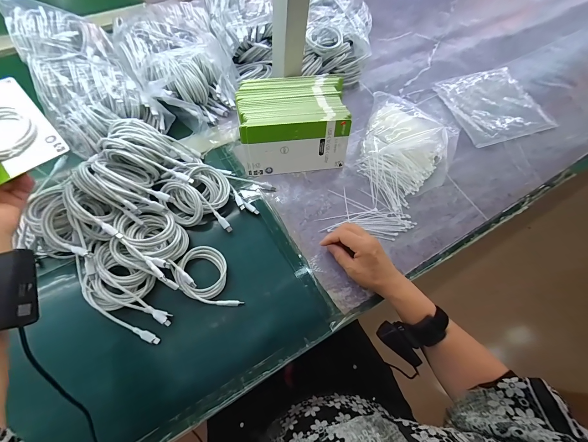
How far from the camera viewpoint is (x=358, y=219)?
18.74 inches

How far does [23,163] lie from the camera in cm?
32.7

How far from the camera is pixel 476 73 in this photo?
0.66 meters

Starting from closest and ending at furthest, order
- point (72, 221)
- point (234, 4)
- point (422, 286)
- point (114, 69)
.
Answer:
point (72, 221), point (114, 69), point (234, 4), point (422, 286)

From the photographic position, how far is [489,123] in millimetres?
584

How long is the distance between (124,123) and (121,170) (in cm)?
7.6

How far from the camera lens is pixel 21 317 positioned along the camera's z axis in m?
0.25

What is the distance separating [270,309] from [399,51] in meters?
0.73

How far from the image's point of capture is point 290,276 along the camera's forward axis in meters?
0.43

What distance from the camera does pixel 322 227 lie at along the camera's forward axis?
469 mm

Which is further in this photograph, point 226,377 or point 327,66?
point 327,66

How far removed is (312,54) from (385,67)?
0.750ft

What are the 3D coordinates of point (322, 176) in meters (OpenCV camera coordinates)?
(0.055, -0.087, 0.511)

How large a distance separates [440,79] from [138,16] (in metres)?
0.69

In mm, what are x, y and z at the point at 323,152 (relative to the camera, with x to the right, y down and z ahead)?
(56, -128, 488)

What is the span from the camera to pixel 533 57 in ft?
2.37

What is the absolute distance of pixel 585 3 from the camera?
0.90 meters

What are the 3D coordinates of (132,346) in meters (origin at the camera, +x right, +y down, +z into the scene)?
(-0.232, 0.180, 0.376)

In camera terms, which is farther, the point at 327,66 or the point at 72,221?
the point at 327,66

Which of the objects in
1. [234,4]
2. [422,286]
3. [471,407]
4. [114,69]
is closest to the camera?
[471,407]

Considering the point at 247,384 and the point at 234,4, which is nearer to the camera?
the point at 247,384

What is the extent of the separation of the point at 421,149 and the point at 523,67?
482 mm

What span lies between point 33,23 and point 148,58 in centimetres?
22.3
